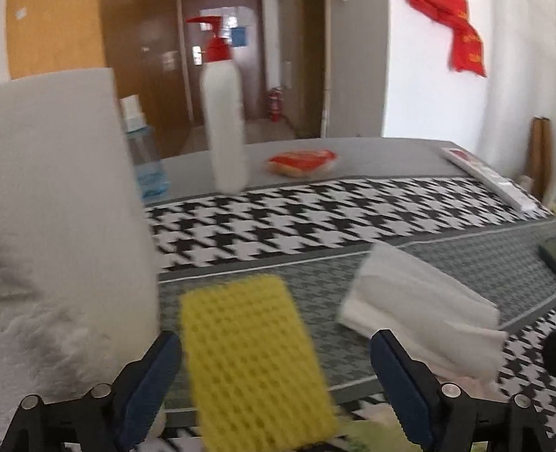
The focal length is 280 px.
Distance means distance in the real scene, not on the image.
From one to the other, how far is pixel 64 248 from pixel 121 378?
53mm

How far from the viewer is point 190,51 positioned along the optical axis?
293.2cm

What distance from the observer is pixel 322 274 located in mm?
204

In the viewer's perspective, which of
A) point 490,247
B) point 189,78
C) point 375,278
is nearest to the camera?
point 375,278

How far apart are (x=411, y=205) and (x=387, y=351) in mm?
232

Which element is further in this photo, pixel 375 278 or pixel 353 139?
pixel 353 139

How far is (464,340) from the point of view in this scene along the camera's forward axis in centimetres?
13.1

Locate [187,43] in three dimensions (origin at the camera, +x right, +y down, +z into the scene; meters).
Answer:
(-1.121, -2.345, 2.860)

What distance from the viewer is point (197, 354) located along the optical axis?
0.141m

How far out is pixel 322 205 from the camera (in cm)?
28.3

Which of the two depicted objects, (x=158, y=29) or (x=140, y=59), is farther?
(x=158, y=29)

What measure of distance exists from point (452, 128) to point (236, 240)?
1561mm

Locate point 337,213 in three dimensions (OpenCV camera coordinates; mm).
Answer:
(59, -13, 272)

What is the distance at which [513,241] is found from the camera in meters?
0.230

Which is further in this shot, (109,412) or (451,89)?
(451,89)

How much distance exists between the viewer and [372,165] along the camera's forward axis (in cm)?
36.9

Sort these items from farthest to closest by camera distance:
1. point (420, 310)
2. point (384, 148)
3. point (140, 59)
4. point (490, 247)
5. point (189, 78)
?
point (189, 78) → point (140, 59) → point (384, 148) → point (490, 247) → point (420, 310)

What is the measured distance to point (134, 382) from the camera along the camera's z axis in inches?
2.63

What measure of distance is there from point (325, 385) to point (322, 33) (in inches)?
108.81

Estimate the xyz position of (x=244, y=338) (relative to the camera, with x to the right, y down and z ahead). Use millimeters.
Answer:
(-19, 64, 150)

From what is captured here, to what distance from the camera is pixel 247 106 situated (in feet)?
11.530

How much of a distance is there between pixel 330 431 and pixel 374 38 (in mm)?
1506

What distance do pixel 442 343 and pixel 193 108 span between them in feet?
12.539
